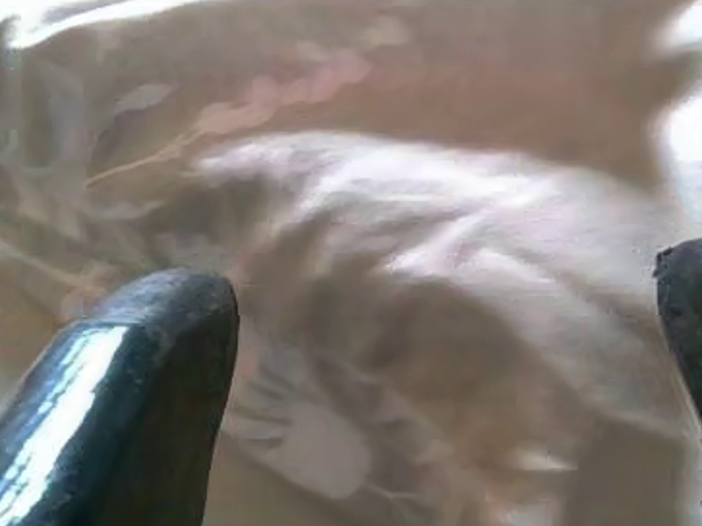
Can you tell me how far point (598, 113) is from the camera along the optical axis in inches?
6.14

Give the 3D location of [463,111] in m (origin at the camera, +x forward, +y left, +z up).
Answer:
(0.179, -0.026, 0.035)

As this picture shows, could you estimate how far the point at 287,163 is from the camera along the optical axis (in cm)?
20.8

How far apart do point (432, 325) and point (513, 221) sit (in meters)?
0.03

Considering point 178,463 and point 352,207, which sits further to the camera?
point 352,207

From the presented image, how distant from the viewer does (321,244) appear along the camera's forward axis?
19.3 cm

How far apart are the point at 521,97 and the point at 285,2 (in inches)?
3.30

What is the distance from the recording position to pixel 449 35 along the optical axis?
18.1cm

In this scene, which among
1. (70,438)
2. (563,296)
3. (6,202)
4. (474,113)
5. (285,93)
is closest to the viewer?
(70,438)

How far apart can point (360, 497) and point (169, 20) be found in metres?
0.16

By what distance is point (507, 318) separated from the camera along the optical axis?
154 millimetres

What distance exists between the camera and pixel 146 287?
0.09m

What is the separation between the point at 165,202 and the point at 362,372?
3.85 inches

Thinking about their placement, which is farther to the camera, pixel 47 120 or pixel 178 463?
pixel 47 120

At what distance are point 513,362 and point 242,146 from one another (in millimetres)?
108

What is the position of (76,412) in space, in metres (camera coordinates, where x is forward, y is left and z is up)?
(0.066, 0.022, -0.012)

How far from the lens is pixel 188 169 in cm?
24.4

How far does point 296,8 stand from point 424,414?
0.12 metres

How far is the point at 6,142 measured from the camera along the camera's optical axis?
35.6 centimetres

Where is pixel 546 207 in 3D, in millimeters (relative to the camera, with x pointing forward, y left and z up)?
(159, -41, 11)

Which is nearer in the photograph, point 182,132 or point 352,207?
point 352,207

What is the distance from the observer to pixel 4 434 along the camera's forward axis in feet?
0.21

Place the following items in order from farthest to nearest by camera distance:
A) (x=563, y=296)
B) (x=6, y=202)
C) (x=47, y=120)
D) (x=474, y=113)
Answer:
(x=6, y=202), (x=47, y=120), (x=474, y=113), (x=563, y=296)
